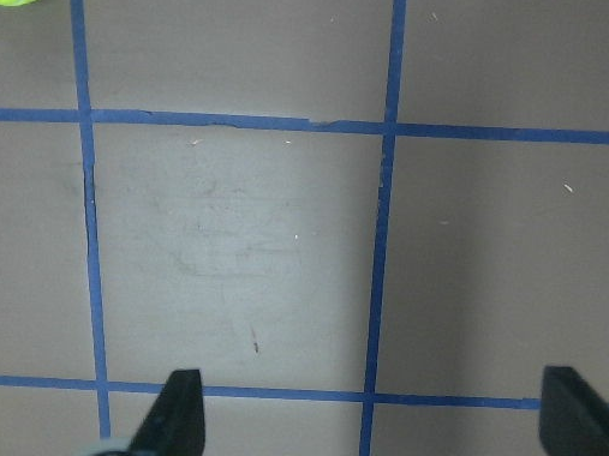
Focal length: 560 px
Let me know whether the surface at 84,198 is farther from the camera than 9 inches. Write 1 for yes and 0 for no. 1
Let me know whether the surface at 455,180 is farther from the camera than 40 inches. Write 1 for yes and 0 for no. 0
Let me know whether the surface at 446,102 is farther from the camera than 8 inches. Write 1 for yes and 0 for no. 1
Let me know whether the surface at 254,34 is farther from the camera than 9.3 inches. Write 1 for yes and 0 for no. 1
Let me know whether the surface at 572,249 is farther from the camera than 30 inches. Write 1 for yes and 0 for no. 0
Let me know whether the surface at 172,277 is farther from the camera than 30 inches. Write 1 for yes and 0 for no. 0
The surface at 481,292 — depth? 18.6 inches
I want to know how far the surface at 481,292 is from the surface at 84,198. 13.4 inches
